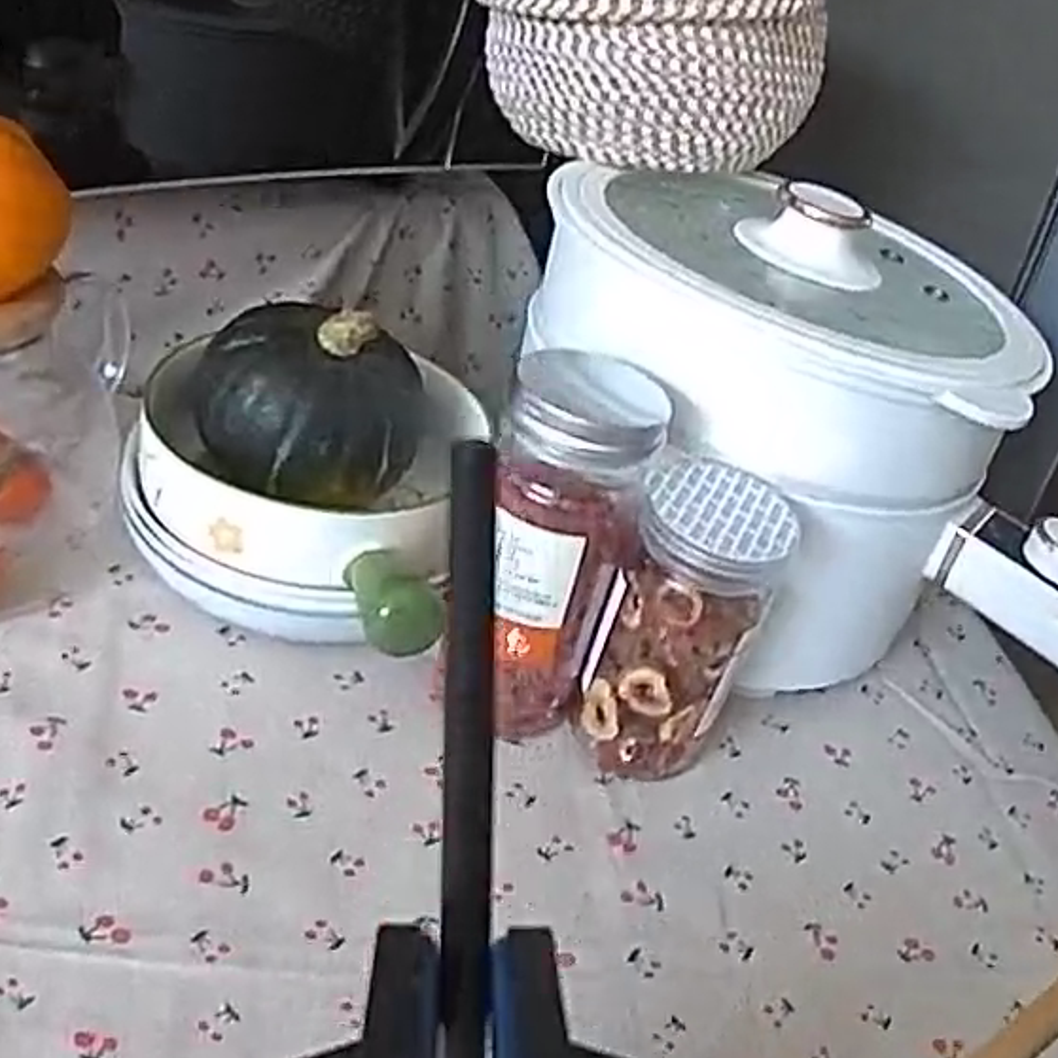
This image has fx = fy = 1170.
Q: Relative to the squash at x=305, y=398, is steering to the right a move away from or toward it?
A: Away from.
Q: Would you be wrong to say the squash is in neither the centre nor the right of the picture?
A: No.
